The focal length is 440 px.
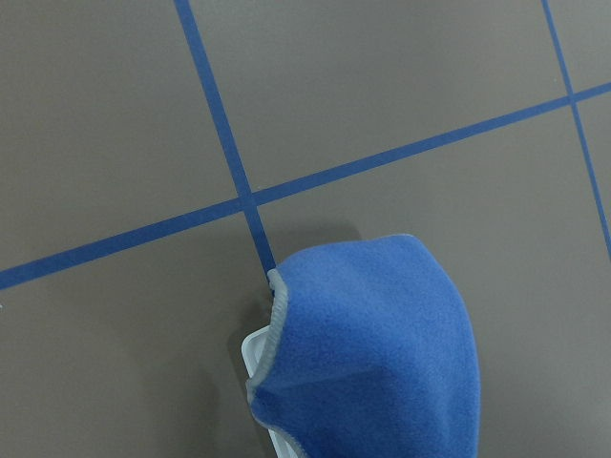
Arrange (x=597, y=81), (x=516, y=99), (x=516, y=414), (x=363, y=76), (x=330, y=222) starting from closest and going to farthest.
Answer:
(x=330, y=222), (x=363, y=76), (x=516, y=414), (x=516, y=99), (x=597, y=81)

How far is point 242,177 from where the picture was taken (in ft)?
1.032

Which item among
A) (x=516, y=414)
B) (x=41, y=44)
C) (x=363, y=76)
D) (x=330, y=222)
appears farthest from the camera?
(x=516, y=414)

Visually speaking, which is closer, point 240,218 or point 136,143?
point 136,143

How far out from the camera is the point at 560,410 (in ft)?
1.477

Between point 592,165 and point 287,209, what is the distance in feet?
1.256

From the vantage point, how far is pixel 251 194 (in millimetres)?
317

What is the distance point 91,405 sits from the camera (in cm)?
26.4

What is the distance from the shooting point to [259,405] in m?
0.280

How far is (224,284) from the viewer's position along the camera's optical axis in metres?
0.304

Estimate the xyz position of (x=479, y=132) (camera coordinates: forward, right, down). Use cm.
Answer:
(42.3, 16.5, -9.5)

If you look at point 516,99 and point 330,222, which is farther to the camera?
point 516,99

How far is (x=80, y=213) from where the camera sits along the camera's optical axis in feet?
0.878

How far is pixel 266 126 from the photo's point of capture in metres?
0.325

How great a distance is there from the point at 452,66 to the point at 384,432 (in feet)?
1.059

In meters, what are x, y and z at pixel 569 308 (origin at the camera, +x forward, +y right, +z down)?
(0.466, 0.277, 0.081)

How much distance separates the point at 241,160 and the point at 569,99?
391mm

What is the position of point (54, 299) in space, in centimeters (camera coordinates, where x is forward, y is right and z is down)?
(25.9, -14.7, 3.9)

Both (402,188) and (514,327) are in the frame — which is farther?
(514,327)

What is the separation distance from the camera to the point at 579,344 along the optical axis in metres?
0.470

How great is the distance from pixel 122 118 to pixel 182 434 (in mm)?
206

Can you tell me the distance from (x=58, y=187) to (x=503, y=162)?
38.4 centimetres

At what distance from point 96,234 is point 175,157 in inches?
2.72
